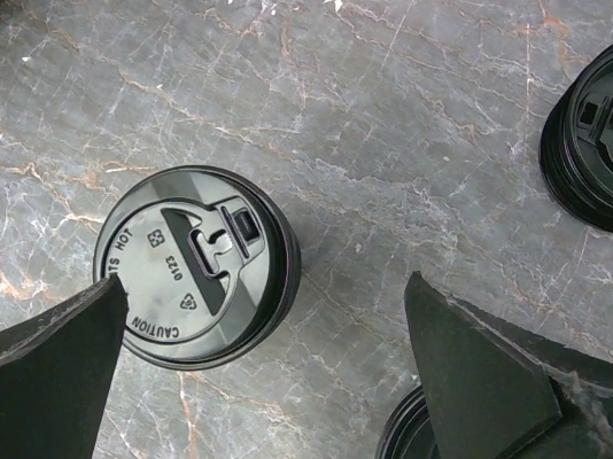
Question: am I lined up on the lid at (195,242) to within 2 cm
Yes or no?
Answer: No

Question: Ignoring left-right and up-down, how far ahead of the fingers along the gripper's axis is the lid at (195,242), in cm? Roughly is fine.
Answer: 4

